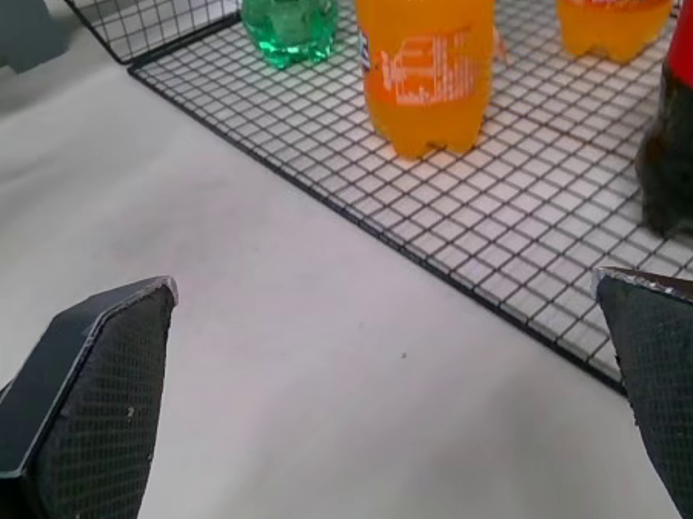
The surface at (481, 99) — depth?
Roughly 28.9 centimetres from the viewpoint.

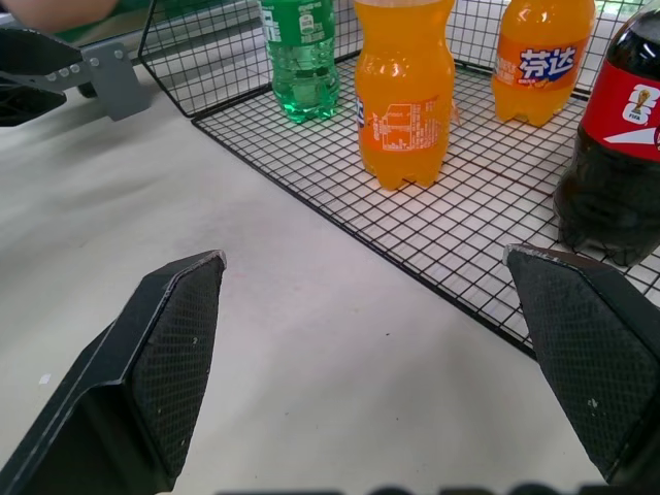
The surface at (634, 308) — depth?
Roughly 6.5 centimetres from the viewpoint.

